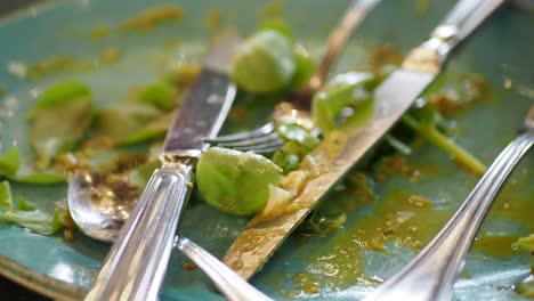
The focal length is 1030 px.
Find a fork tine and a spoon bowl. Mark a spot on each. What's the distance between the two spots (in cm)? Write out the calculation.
Fork tine: at (243, 135), depth ~ 36.2 cm
Spoon bowl: at (100, 203), depth ~ 33.6 cm
Offset across the image ~ 5.1 cm
Depth offset = 36.2 - 33.6 = 2.6 cm
Distance = sqrt(offset across the image**2 + depth offset**2) = sqrt(5.1**2 + 2.6**2) = 5.7 cm
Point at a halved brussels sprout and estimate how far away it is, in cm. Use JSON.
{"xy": [235, 179], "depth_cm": 32.5}
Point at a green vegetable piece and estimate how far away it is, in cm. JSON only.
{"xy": [59, 120], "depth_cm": 38.6}
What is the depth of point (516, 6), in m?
0.402
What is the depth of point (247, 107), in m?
0.395
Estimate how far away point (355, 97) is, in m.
0.373
